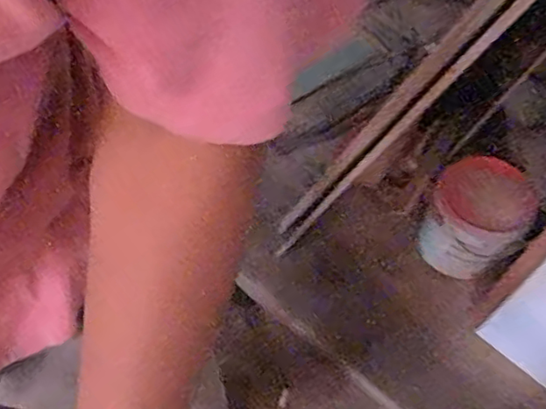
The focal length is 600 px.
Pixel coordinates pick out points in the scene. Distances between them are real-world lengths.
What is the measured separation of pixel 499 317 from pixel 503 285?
0.201 ft

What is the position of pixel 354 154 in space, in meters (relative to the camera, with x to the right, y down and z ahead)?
(0.118, -0.073, 0.880)

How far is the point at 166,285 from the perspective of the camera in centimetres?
102.3

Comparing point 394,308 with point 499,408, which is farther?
point 394,308

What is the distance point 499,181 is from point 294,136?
521 millimetres

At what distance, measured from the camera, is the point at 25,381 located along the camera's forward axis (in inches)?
19.61

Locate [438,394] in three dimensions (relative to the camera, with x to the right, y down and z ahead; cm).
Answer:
(32.2, 37.1, 119.1)

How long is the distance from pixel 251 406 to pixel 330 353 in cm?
19.4

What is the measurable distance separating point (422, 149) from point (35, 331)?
3.538 feet

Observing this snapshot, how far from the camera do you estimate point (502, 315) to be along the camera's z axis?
1.178 m

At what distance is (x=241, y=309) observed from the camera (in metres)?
1.270

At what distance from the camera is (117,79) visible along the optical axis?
0.243 meters

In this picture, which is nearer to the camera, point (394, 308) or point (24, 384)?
point (24, 384)

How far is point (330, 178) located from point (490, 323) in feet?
1.705

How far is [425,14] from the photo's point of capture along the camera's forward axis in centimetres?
72.6

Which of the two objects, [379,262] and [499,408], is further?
[379,262]

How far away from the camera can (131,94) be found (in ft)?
0.806

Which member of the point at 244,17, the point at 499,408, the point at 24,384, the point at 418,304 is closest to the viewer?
the point at 244,17

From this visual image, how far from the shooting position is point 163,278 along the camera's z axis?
102.0 cm

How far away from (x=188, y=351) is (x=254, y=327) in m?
0.145

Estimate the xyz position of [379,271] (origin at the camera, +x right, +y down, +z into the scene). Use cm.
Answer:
(22.9, 14.5, 130.3)

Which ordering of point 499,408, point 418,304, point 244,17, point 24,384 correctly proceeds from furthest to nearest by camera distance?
point 418,304 → point 499,408 → point 24,384 → point 244,17

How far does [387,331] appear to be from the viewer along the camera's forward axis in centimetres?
126.2
